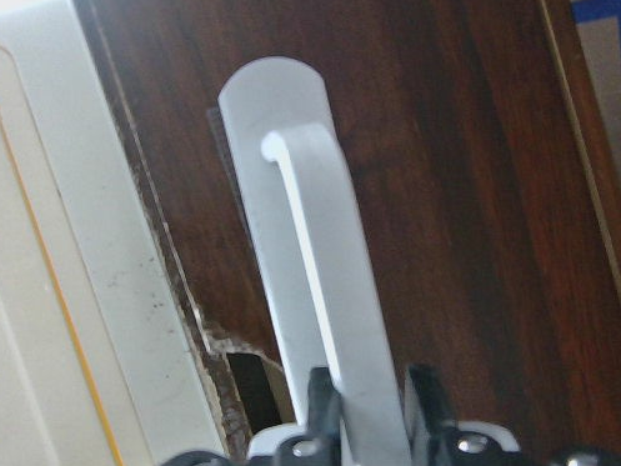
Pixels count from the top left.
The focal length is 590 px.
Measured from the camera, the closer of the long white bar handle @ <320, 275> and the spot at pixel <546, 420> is the long white bar handle @ <320, 275>.
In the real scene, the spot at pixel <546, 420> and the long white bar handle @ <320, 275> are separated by 18 cm, point to point.
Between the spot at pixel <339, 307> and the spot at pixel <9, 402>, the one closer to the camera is the spot at pixel <339, 307>.
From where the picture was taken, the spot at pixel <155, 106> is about 23 cm away.
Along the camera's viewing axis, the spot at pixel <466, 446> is 11 cm out.
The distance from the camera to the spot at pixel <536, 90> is 26 cm.
